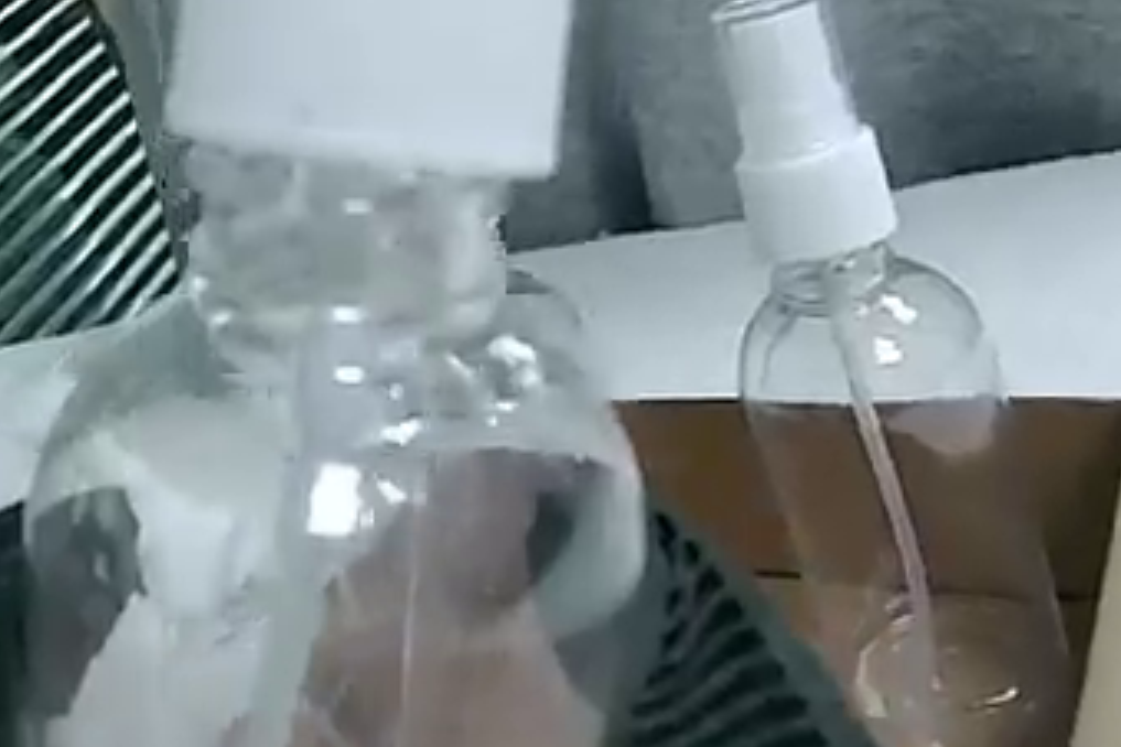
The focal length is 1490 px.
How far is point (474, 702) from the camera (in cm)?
10.0
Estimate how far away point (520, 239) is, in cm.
50.4
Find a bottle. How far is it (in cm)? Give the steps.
Location: (868, 361)
Opposite edges: (752, 421), (991, 342)
Size in the image = √((991 - 752)² + (421 - 342)²) = 252 px
Actual size ≈ 4.1 cm
Depth = focal length × actual size / size in the image = 1490 × 4.1 / 252 = 24.2 cm
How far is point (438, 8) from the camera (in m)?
0.087
